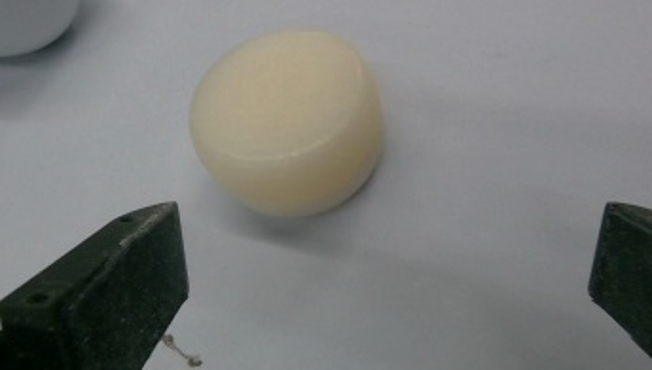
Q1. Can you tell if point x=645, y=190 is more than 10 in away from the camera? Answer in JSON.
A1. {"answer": false}

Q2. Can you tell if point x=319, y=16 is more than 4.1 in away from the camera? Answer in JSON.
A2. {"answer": true}

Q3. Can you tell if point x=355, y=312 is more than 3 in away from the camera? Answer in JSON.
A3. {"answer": true}

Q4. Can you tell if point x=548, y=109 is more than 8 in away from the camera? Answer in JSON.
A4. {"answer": false}

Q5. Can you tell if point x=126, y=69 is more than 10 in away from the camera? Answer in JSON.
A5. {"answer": false}

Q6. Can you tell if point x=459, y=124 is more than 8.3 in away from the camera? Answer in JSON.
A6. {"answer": false}

